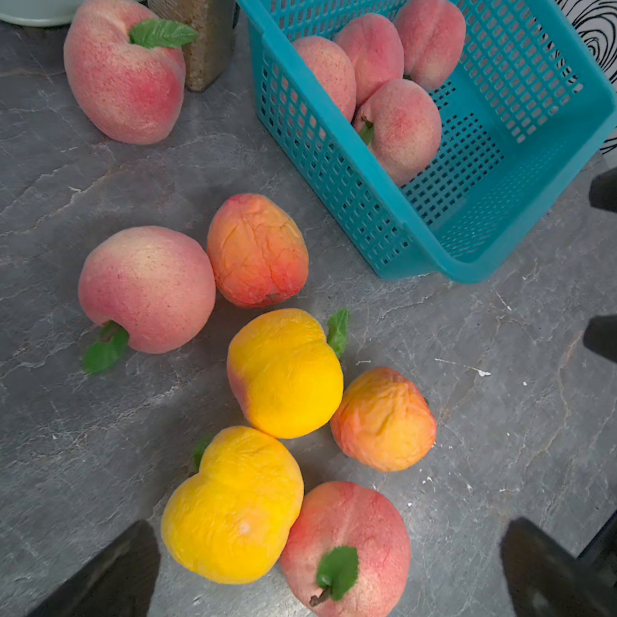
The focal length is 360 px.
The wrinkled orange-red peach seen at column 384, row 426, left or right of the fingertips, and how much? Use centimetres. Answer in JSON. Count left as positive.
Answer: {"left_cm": -3.7}
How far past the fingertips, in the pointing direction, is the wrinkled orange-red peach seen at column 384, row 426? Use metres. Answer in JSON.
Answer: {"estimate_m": 0.125}
